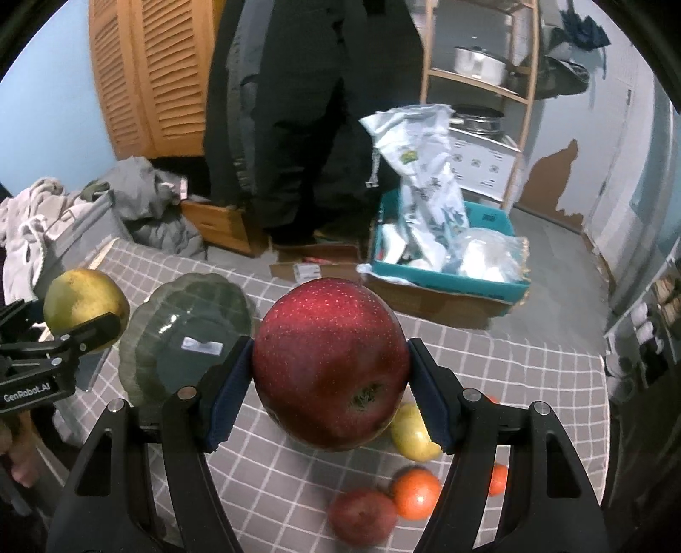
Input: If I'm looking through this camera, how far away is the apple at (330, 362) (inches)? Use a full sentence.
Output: In this image, the depth of the apple at (330, 362) is roughly 3.2in.
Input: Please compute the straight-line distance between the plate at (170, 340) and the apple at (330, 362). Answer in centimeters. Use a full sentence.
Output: The straight-line distance between the plate at (170, 340) and the apple at (330, 362) is 39.8cm.
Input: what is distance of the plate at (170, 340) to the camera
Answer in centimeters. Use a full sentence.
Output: Looking through the camera, the plate at (170, 340) is about 36.9cm away.
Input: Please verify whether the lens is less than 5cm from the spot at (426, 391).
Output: no
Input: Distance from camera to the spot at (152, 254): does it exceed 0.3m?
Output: yes
